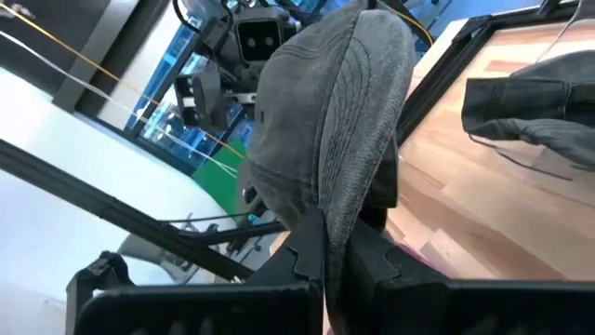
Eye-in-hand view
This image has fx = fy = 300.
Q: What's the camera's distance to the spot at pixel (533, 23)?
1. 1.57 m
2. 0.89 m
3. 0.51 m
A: 3.
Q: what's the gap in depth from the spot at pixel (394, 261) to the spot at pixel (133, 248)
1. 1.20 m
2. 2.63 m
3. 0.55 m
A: 2.
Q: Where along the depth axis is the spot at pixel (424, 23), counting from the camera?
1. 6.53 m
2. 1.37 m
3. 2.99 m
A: 3.
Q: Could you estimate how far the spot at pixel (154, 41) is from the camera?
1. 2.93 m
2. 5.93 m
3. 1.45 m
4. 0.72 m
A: 1.
